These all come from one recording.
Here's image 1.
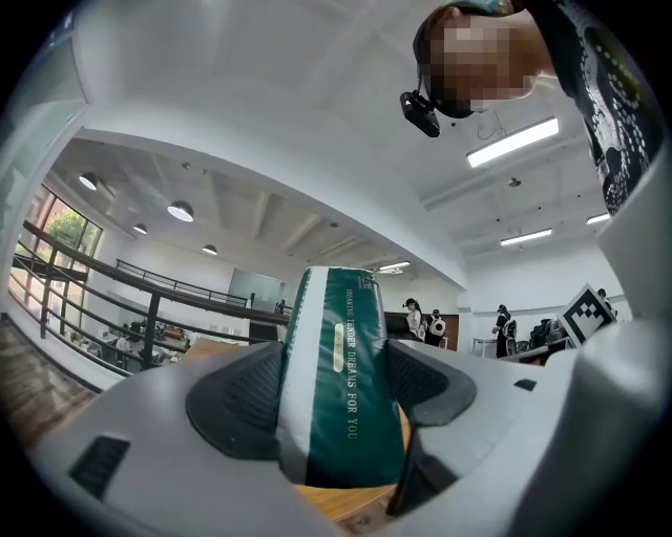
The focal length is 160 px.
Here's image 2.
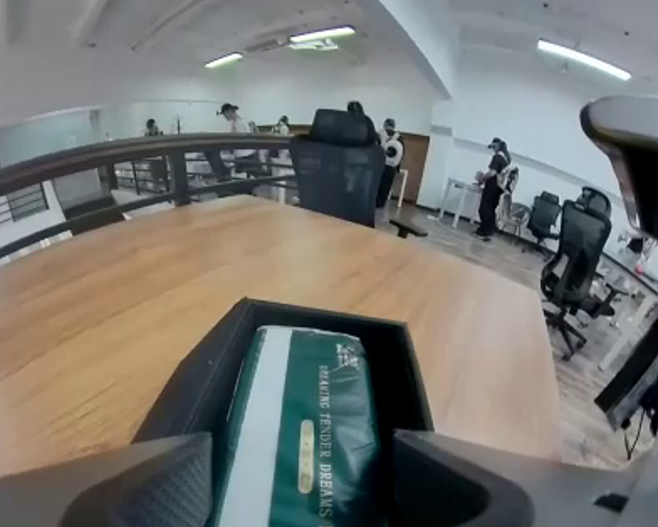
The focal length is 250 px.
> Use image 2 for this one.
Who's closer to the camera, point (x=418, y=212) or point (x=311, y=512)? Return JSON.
{"estimate": "point (x=311, y=512)"}
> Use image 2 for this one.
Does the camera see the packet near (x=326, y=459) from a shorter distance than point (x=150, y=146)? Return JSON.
{"estimate": true}
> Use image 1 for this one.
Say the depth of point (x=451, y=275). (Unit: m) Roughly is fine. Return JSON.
{"estimate_m": 3.2}
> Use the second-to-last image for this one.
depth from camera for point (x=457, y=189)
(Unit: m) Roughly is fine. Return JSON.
{"estimate_m": 2.3}
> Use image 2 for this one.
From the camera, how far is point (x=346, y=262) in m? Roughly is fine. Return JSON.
{"estimate_m": 0.5}
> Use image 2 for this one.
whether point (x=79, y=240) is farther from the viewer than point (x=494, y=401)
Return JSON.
{"estimate": true}
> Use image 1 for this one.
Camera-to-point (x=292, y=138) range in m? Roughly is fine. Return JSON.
{"estimate_m": 1.5}
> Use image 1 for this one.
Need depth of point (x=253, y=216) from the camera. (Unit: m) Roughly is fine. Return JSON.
{"estimate_m": 4.7}
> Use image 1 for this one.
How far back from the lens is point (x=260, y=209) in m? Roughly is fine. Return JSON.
{"estimate_m": 4.3}
